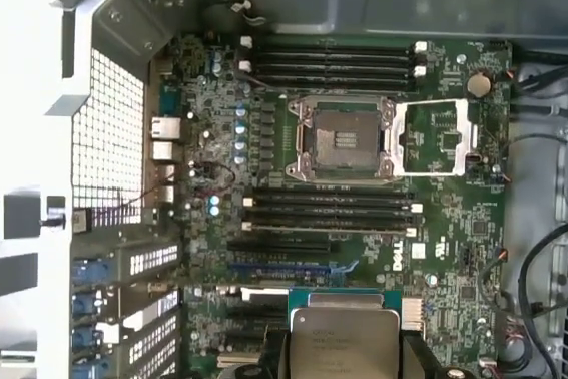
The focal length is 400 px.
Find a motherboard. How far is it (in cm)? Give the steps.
Location: (345, 157)
Edge pixels: (185, 206), (503, 206)
Apparent span = 503 − 185 = 318 px
Real span ≈ 28.0 cm
Distance = focal length × real span ÷ apparent span = 400 × 28.0 ÷ 318 = 35.2 cm
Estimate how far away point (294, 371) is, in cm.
15.7
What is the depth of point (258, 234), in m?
0.351
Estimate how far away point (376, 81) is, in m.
0.345
